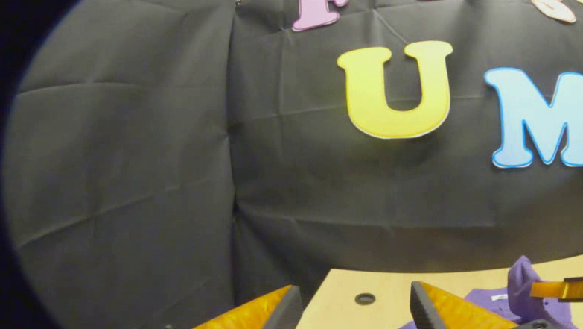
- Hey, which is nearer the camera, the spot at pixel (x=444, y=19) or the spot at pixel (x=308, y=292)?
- The spot at pixel (x=444, y=19) is in front.
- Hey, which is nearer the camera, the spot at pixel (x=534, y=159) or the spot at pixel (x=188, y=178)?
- The spot at pixel (x=534, y=159) is in front.
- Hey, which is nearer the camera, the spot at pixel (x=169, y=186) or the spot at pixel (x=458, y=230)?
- The spot at pixel (x=458, y=230) is in front.
